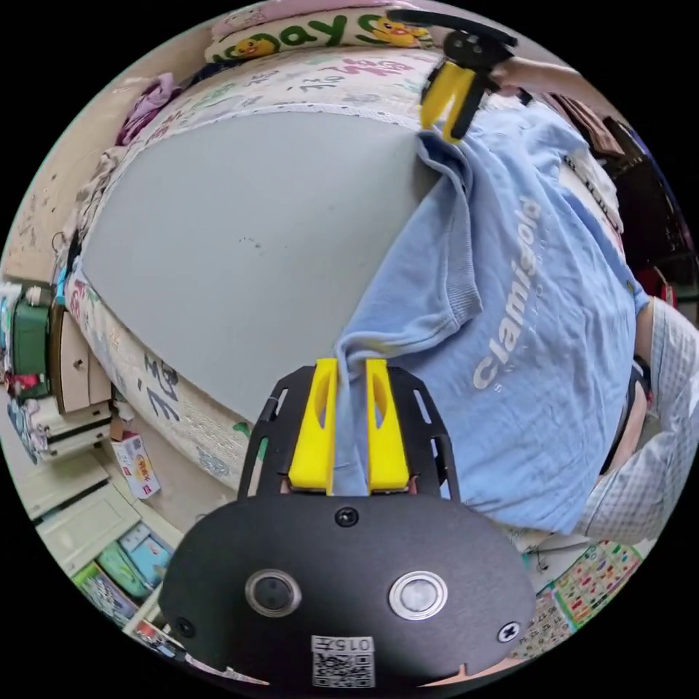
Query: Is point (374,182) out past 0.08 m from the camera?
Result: yes
